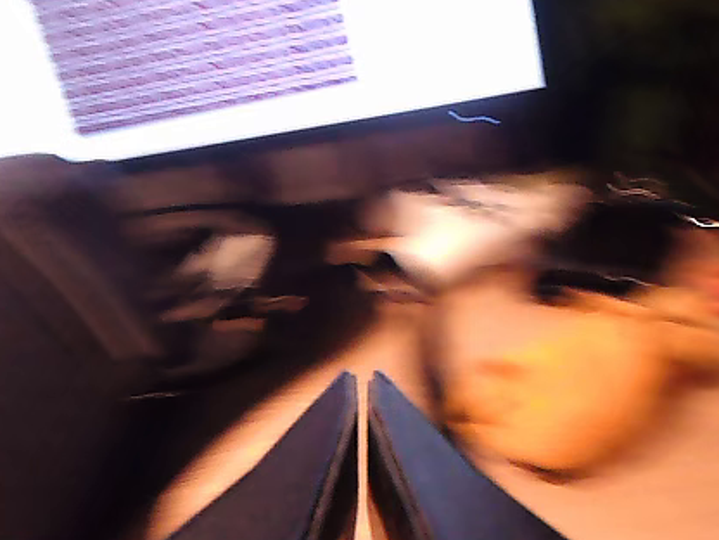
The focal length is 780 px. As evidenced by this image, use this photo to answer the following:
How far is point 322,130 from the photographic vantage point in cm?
59.7

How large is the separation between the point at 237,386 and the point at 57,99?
30.2cm

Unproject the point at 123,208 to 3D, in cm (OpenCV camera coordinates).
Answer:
(-13.9, -3.6, 45.9)

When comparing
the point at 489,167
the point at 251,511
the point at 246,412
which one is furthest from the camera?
the point at 489,167

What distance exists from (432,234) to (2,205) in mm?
283

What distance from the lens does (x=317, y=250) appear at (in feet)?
2.051

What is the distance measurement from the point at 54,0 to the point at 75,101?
0.078 metres

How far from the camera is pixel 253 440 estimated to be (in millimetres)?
437

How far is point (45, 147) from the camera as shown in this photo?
64.5cm

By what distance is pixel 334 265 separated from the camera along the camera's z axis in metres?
0.599

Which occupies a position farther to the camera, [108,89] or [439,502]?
[108,89]

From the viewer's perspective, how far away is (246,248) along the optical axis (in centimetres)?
65.1

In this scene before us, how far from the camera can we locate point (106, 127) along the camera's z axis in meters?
0.626

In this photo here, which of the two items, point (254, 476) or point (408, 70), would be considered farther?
point (408, 70)

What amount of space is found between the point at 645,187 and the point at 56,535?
42.4 centimetres

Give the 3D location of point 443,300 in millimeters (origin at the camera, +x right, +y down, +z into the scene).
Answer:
(56, 20, 526)

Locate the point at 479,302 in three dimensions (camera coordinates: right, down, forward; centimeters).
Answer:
(7.8, 2.1, 51.3)

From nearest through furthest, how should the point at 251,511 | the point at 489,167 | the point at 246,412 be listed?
1. the point at 251,511
2. the point at 246,412
3. the point at 489,167

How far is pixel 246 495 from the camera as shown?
3.54 inches

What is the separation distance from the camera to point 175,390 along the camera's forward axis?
0.486m

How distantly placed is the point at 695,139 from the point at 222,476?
1.247ft

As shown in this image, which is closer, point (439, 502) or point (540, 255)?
point (439, 502)

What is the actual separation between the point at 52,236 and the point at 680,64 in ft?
1.360
